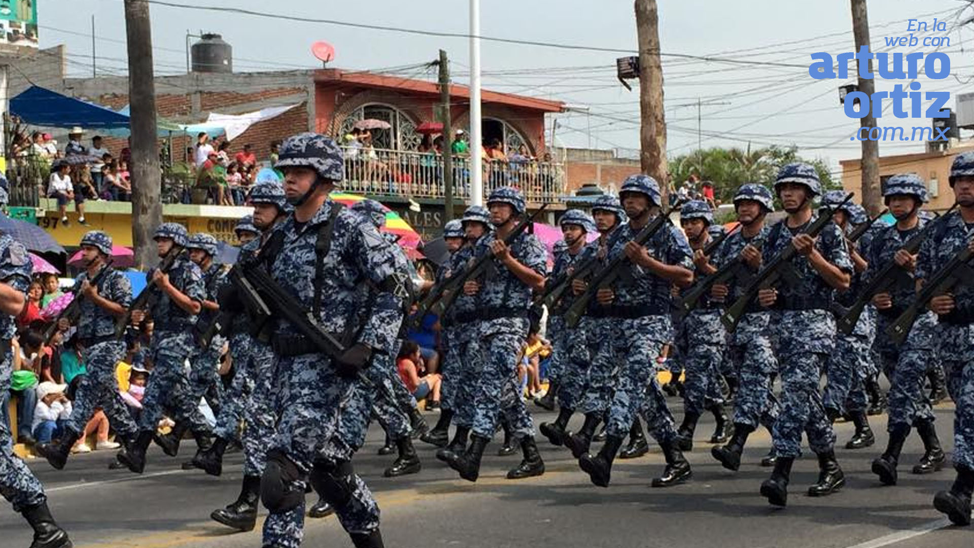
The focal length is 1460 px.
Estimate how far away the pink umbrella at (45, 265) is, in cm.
1551.6
